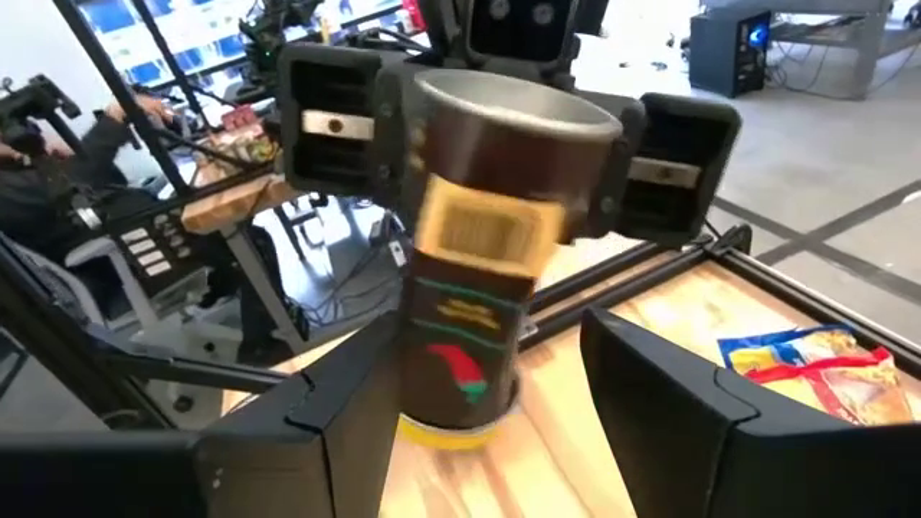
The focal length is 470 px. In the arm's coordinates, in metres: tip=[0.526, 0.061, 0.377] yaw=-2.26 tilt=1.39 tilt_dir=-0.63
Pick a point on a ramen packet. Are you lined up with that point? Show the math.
Ramen packet: at (849, 386)
Where the gripper would land if lowered straight down: below the image
Gap right in the image ~ 0.218 m
Gap up in the image ~ 0.174 m
Image right, in the arm's axes = (cos(yaw), sin(yaw)) = (cos(-2.26), sin(-2.26)) = (-0.636, -0.772)
Image up, in the arm's axes = (-sin(yaw), cos(yaw)) = (0.772, -0.636)
Move = gap right * image right + gap up * image up = 0.218 * (-0.636, -0.772) + 0.174 * (0.772, -0.636) = (-0.004, -0.279) m
Goal = tip + move = (0.526, 0.061) + (-0.004, -0.279) = (0.522, -0.218) m
Distance to move = sqrt((-0.004)**2 + (-0.279)**2) = 0.279 m
Lined up (within 0.02 m)? 0.279 >= 0.02, so no
